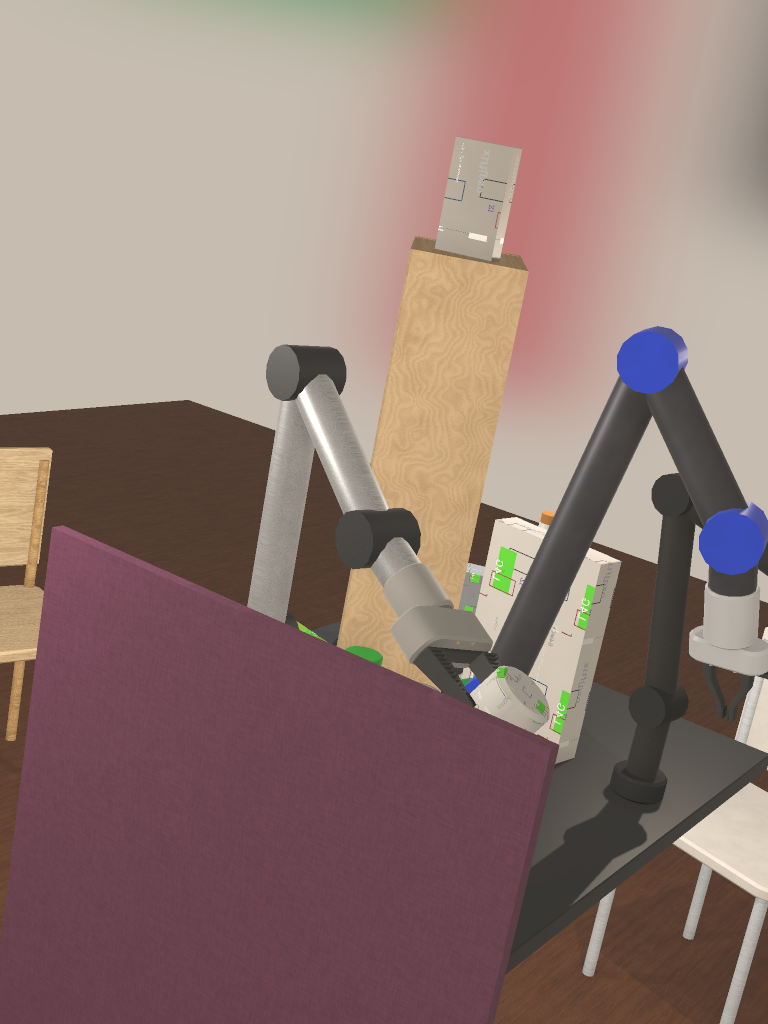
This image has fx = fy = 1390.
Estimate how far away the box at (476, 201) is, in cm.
204.3
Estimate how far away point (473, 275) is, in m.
2.066
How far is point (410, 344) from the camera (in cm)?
209.8
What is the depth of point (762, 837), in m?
3.137
